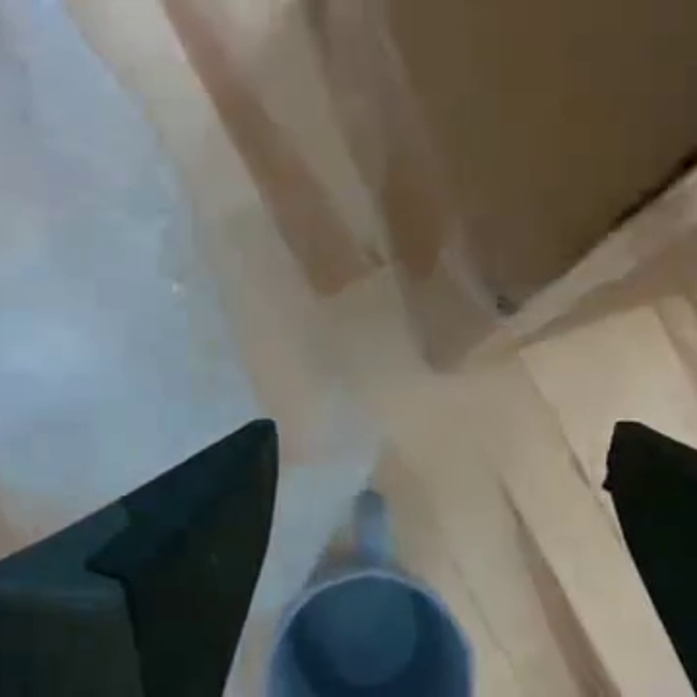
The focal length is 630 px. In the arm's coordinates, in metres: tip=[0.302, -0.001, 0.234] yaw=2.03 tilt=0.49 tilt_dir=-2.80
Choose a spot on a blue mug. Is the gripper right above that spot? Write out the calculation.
Blue mug: pixel (372, 641)
Spot straight below the gripper: (395, 439)
Gap right in the picture ≈ -0.012 m
Gap up in the picture ≈ -0.110 m
Picture right, in the arm's axes = (cos(yaw), sin(yaw)) = (cos(2.03), sin(2.03)) = (-0.443, 0.896)
Picture up, in the arm's axes = (-sin(yaw), cos(yaw)) = (-0.896, -0.443)
Move = gap right × picture right + gap up × picture up = -0.012 × (-0.443, 0.896) + (-0.110) × (-0.896, -0.443) = (0.104, 0.038) m
Goal = tip + move = (0.302, -0.001) + (0.104, 0.038) = (0.406, 0.037) m
Distance to move = √(0.104² + 0.038²) = 0.111 m
Lined up (within 0.02 m)? 0.111 ≥ 0.02, so no
